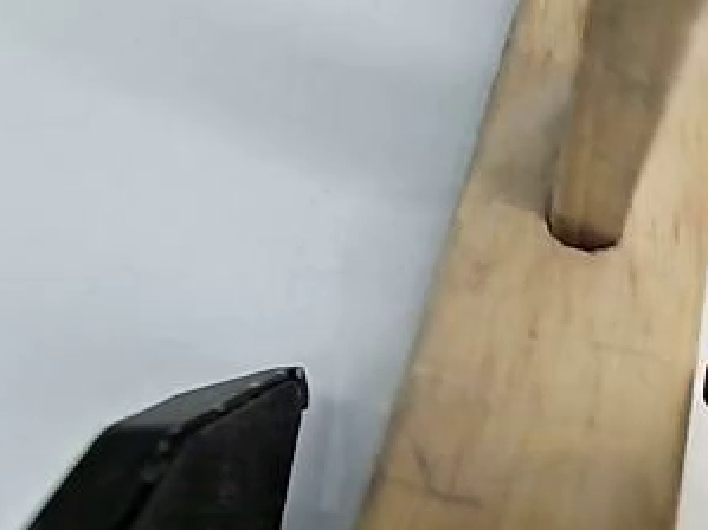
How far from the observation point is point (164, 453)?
0.234 feet

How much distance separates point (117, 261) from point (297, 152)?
0.036 metres

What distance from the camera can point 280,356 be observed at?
0.119 meters

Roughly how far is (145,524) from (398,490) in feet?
0.104

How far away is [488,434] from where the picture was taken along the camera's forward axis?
0.283 ft

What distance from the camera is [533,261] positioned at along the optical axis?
3.86 inches

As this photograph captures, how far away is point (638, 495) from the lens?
80 millimetres

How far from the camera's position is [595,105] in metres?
0.075

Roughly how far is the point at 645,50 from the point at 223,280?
81 millimetres

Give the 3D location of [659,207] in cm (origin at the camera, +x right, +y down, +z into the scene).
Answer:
(4.4, -0.9, 10.0)

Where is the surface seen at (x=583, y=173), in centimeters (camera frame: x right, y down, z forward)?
(2.8, -1.1, 8.6)

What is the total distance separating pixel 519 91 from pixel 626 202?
3.1 centimetres

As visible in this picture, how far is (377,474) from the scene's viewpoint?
0.290ft

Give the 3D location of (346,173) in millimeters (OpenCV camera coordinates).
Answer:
(-1, -16, 135)

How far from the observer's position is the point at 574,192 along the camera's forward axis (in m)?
0.090

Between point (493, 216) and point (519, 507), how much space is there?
42mm

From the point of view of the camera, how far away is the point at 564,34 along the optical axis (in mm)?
117
